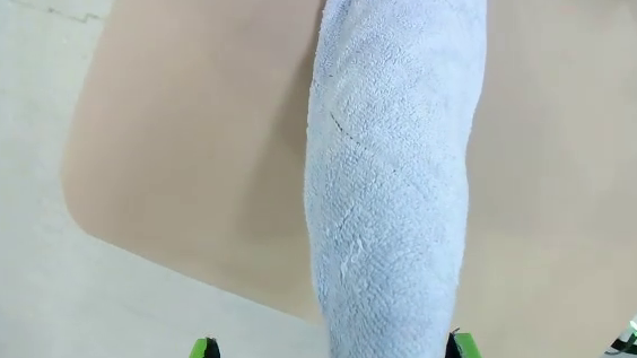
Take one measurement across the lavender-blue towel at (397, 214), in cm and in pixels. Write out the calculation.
Actual size ≈ 6.1 cm
Edge pixels: (305, 204), (465, 222)
Size in the image = √((465 − 305)² + (222 − 204)²) = 161 px
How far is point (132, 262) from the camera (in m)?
1.245
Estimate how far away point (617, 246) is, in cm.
33.4
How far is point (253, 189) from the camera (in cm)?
27.1
